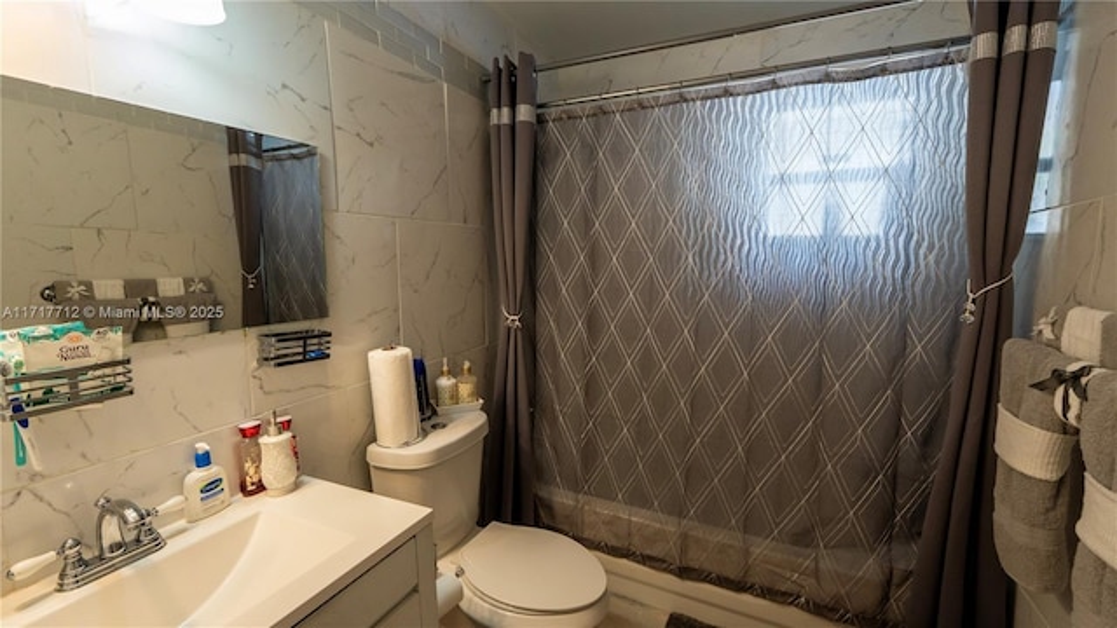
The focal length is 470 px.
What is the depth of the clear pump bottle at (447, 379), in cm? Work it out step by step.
Edge pixels: (445, 357), (446, 406)
Physical size ≈ 16.2 cm
Apparent size = sqrt((446 - 445)^2 + (406 - 357)^2) = 49 px
Depth = focal length * physical size / apparent size = 470 * 16.2 / 49 = 155.4 cm
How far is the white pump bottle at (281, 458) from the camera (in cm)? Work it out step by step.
Edge pixels: (273, 410), (282, 495)
Physical size ≈ 19.2 cm
Apparent size = sqrt((282 - 273)^2 + (495 - 410)^2) = 85 px
Depth = focal length * physical size / apparent size = 470 * 19.2 / 85 = 106.2 cm
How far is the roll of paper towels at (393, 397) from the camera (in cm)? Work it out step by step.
Edge pixels: (388, 347), (399, 447)
Physical size ≈ 27.3 cm
Apparent size = sqrt((399 - 388)^2 + (447 - 347)^2) = 101 px
Depth = focal length * physical size / apparent size = 470 * 27.3 / 101 = 127.0 cm
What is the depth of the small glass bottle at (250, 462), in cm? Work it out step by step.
Edge pixels: (249, 420), (251, 496)
Physical size ≈ 17.0 cm
Apparent size = sqrt((251 - 249)^2 + (496 - 420)^2) = 76 px
Depth = focal length * physical size / apparent size = 470 * 17.0 / 76 = 105.1 cm
